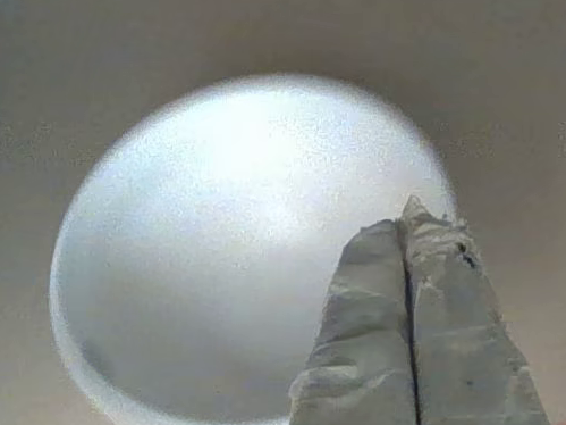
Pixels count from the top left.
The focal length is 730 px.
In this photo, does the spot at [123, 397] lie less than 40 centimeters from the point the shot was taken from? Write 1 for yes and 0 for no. 1
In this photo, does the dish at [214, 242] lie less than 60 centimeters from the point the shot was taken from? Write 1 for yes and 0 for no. 1
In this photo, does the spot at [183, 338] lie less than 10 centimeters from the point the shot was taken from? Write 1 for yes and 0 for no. 0
